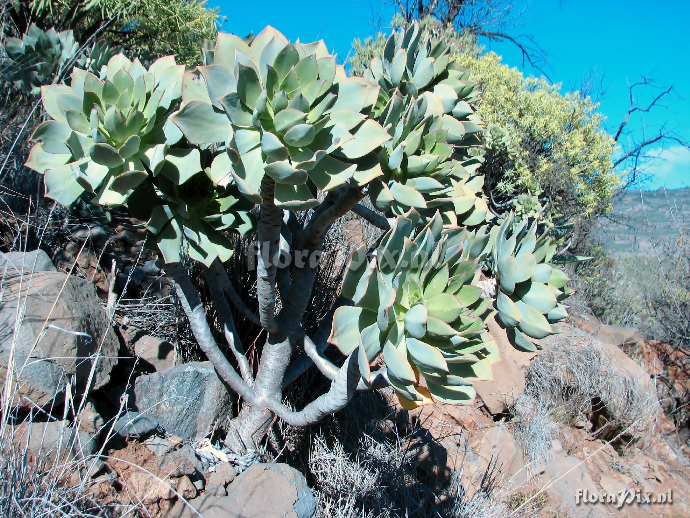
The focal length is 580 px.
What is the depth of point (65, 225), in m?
0.972
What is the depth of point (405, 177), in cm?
57.8
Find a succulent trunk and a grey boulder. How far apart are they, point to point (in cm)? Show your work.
Succulent trunk: pixel (264, 395), depth ≈ 75.1 cm
Grey boulder: pixel (184, 398), depth ≈ 77.5 cm
Offset in the image plane ≈ 11.1 cm
Depth offset = 77.5 - 75.1 = 2.4 cm
Distance = √(offset in the image plane² + depth offset²) = √(11.1² + 2.4²) = 11.4 cm
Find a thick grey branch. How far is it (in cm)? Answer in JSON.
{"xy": [267, 253], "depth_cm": 60.2}
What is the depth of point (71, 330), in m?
0.695
